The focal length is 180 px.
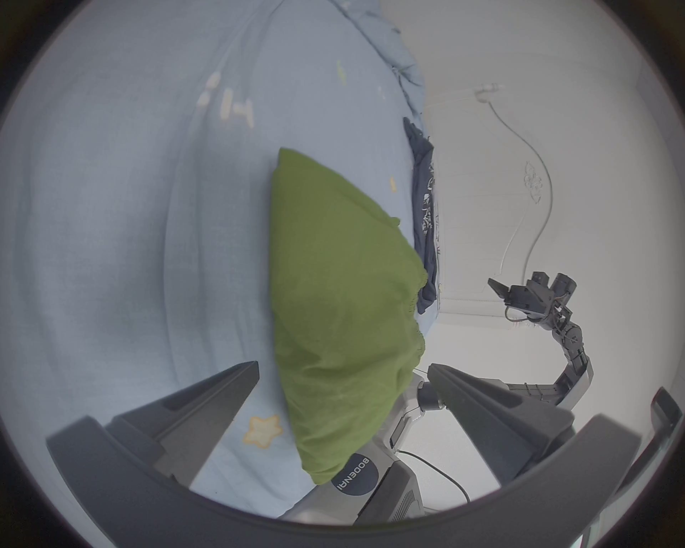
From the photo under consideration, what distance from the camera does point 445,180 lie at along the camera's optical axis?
0.86 meters

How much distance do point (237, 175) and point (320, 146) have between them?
107 mm

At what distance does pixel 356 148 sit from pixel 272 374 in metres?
0.29

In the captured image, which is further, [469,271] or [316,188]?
[469,271]

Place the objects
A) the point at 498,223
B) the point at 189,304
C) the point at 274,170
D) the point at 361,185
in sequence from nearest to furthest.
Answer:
the point at 189,304 → the point at 274,170 → the point at 361,185 → the point at 498,223

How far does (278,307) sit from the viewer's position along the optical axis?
0.382 feet

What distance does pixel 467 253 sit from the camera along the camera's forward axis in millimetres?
821

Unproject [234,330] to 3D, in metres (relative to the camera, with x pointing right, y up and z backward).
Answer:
(-0.070, -0.036, -0.106)

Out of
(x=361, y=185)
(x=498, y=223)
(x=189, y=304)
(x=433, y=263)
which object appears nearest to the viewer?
(x=189, y=304)

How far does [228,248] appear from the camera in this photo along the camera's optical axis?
0.340ft

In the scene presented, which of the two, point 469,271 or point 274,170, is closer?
point 274,170

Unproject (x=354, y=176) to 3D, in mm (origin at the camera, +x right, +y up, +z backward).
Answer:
(16, 130, -226)

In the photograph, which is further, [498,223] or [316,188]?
[498,223]

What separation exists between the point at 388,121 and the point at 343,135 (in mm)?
255

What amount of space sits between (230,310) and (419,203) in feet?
1.81

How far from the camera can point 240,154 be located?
103 millimetres

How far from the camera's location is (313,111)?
0.16 metres

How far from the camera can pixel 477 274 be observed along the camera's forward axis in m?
0.79

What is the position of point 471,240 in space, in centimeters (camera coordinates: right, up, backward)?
(65.1, 16.9, -80.6)

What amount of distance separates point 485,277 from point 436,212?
1.371 ft

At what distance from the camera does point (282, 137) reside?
0.13m

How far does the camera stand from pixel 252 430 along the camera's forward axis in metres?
0.11

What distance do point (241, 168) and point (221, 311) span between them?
9.5 cm
